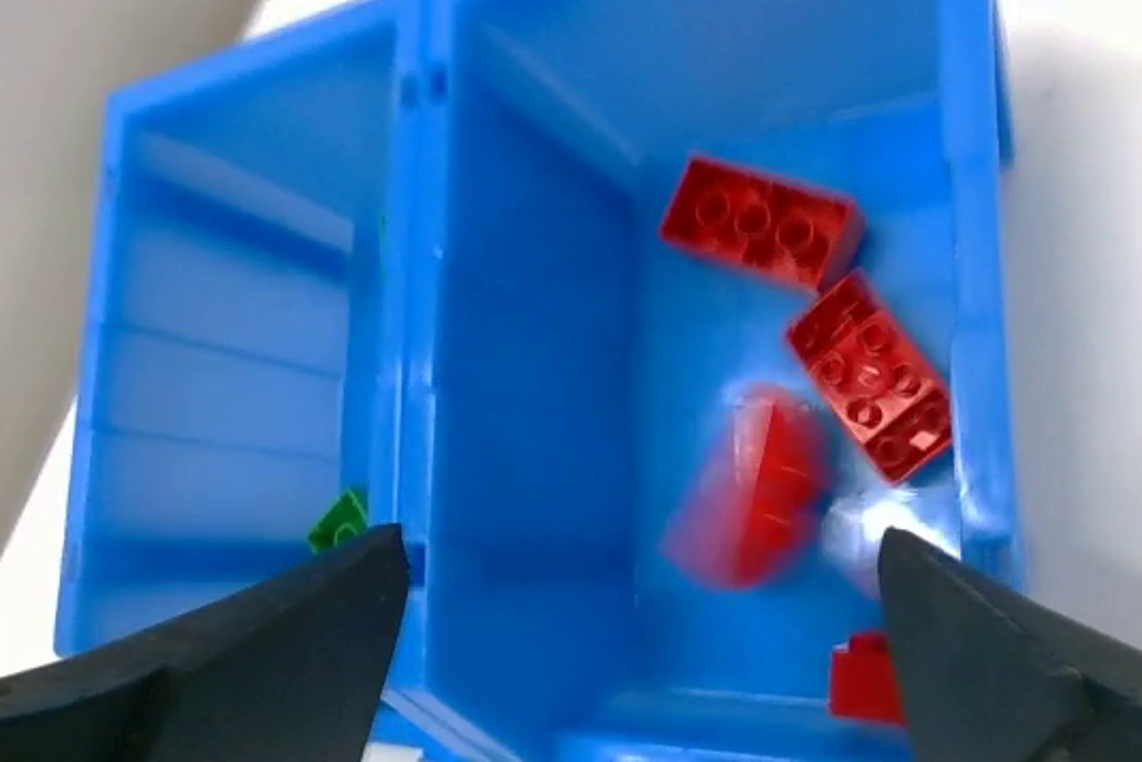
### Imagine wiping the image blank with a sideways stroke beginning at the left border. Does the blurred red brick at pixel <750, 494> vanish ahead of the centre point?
no

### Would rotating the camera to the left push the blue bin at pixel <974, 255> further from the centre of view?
yes

